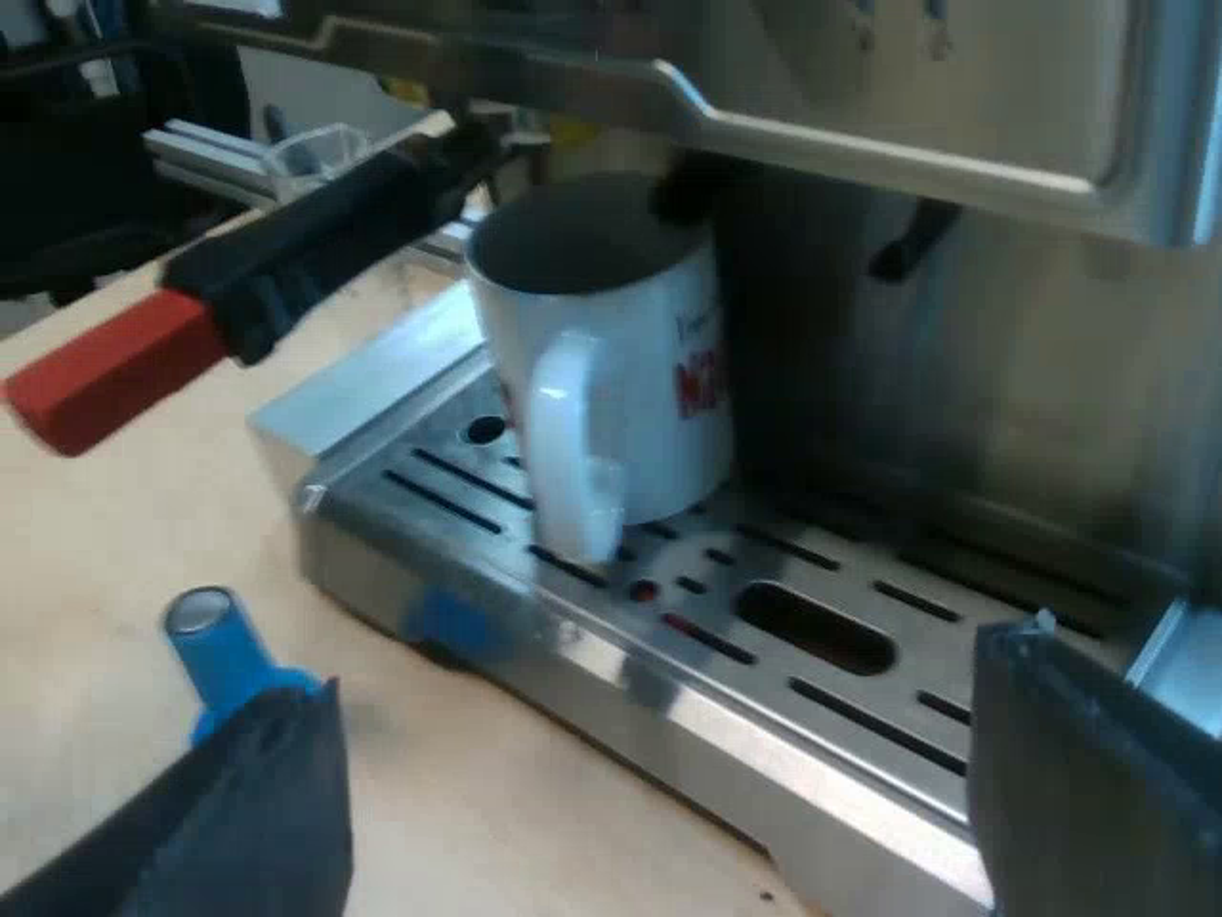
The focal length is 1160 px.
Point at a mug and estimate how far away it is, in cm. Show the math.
Position in the image: (611, 363)
Edges: (570, 179), (657, 520)
Apparent span = √((657 - 570)² + (520 - 179)²) = 352 px
Real span ≈ 12.0 cm
Depth = focal length × real span / apparent span = 1160 × 12.0 / 352 = 39.5 cm
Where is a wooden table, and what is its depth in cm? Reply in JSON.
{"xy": [115, 554], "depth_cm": 52.8}
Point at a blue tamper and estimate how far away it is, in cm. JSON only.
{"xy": [220, 660], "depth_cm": 38.5}
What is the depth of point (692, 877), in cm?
36.3
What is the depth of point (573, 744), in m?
0.41
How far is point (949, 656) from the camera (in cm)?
34.2
